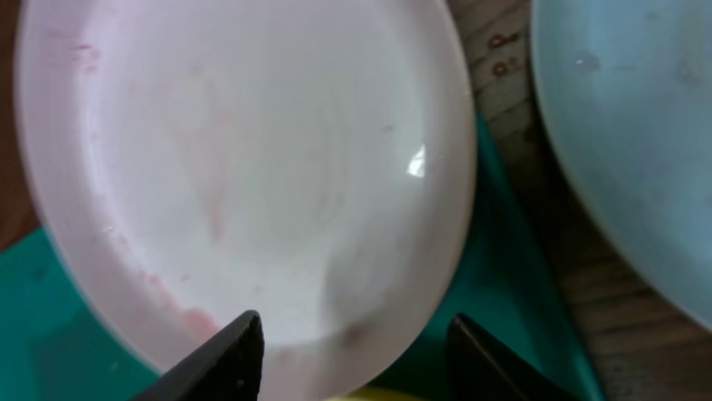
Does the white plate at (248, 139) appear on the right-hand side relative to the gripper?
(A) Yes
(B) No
B
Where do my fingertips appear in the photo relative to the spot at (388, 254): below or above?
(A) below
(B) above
A
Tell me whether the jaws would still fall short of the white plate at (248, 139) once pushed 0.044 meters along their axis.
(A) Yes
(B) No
A
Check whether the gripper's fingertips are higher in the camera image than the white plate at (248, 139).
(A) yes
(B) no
B
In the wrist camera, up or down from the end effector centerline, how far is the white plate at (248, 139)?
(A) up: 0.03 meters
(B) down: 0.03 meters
A
